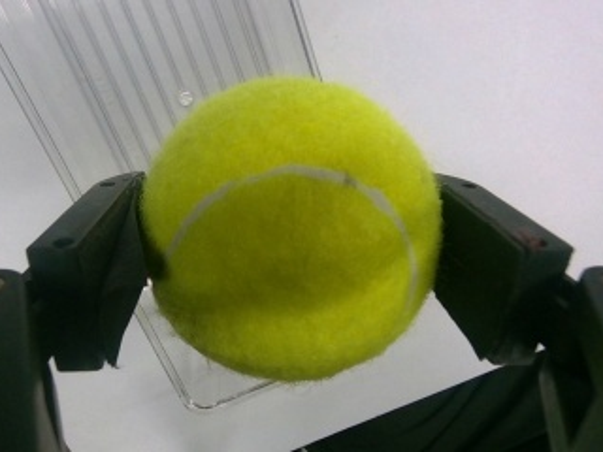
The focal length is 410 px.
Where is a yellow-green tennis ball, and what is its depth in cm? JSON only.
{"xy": [291, 202], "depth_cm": 7.9}
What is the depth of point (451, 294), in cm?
9.7
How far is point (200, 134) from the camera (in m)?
0.087
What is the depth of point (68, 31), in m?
0.191
